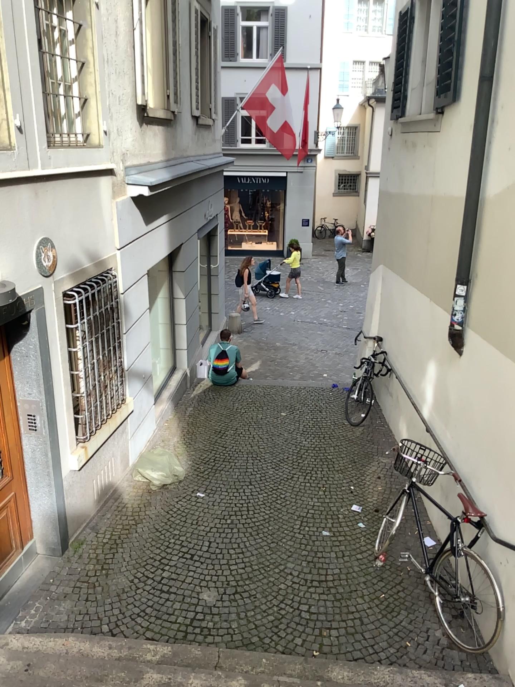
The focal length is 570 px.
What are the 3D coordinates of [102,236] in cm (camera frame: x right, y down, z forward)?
(-134, -87, 495)

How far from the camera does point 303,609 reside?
167 inches

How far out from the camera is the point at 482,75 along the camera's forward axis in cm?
420

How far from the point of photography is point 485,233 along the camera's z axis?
4.38m

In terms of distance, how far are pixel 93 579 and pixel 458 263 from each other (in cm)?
388

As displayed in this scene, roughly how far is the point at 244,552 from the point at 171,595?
770 mm

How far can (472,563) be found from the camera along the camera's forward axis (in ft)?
13.7

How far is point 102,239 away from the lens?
16.2ft

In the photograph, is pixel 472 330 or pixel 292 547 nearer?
pixel 472 330

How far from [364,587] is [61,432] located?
270 centimetres

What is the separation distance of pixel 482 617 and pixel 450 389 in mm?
1730

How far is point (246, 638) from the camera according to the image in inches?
153

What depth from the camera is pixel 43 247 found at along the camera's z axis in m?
3.94

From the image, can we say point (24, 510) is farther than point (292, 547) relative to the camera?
No

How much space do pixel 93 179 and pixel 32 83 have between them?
105 centimetres

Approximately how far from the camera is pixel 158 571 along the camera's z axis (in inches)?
184

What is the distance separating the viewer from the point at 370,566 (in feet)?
15.7

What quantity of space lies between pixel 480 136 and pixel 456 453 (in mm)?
2472

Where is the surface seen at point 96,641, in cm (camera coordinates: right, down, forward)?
(-107, 204, 380)

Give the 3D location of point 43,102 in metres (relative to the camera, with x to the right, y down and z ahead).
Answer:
(-1.68, -1.84, 4.47)
